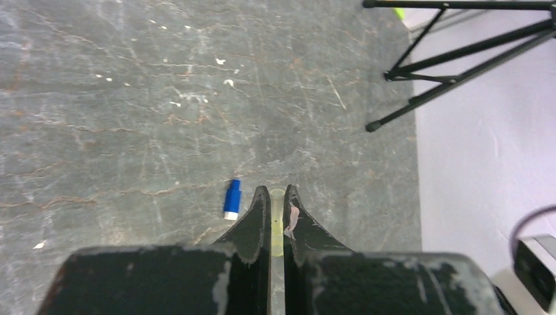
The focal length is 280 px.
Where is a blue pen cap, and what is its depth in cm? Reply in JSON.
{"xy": [234, 193], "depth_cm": 29.5}
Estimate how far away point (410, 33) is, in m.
0.786
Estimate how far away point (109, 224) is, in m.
0.220
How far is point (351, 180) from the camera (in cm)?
48.3
